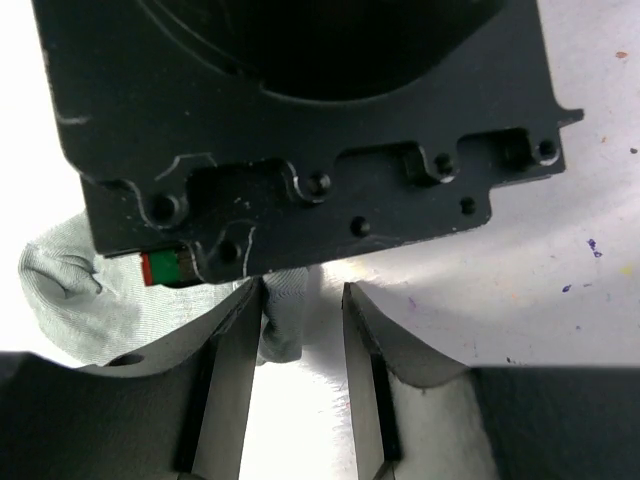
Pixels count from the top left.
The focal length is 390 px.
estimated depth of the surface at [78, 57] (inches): 1.9
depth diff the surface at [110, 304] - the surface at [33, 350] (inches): -1.2
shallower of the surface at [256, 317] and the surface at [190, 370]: surface at [190, 370]
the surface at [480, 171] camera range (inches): 2.7
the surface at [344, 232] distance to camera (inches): 2.4
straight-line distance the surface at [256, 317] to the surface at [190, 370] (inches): 2.5
